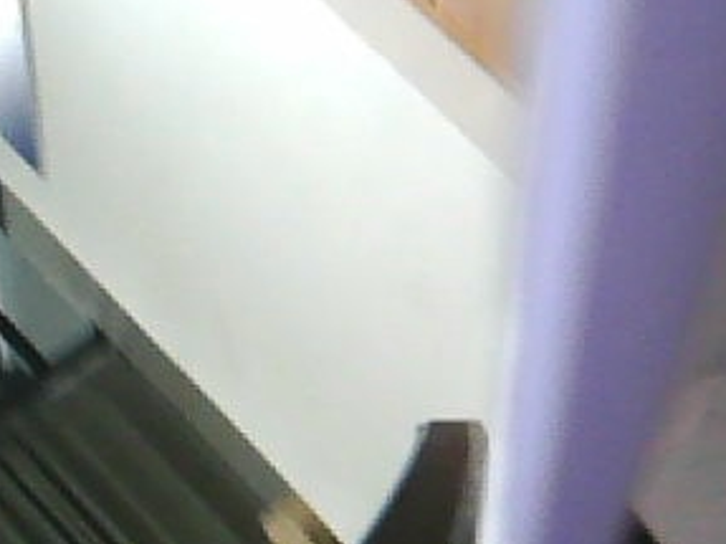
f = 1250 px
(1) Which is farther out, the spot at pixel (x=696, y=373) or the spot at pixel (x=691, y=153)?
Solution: the spot at pixel (x=696, y=373)
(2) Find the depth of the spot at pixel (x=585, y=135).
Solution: 170 mm
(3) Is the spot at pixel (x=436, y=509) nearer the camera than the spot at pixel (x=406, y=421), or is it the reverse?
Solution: the spot at pixel (x=436, y=509)
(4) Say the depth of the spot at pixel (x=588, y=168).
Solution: 176 mm
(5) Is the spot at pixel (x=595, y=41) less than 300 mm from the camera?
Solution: yes
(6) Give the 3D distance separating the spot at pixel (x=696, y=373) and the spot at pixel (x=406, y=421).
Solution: 937 mm
